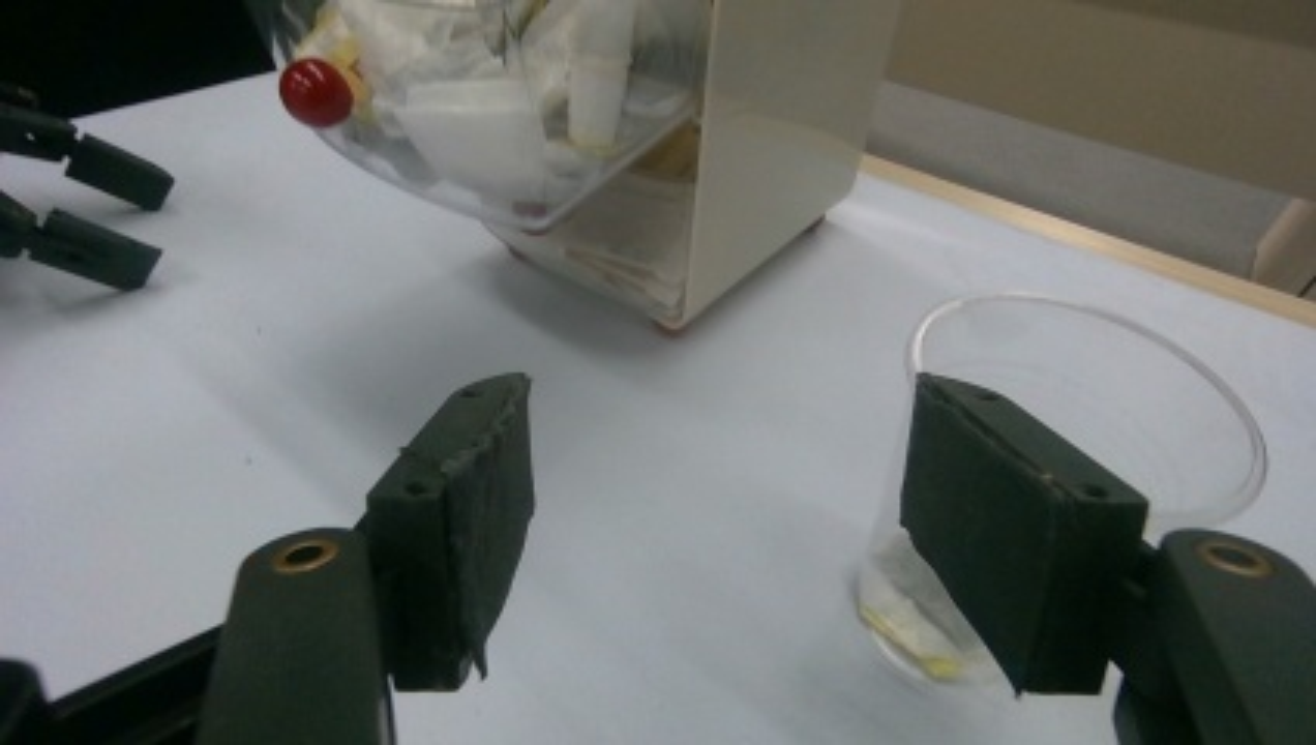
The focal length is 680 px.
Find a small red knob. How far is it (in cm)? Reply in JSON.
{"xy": [311, 85], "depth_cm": 16.9}
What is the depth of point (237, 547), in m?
0.21
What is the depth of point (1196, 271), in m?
0.40
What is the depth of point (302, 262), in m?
0.33
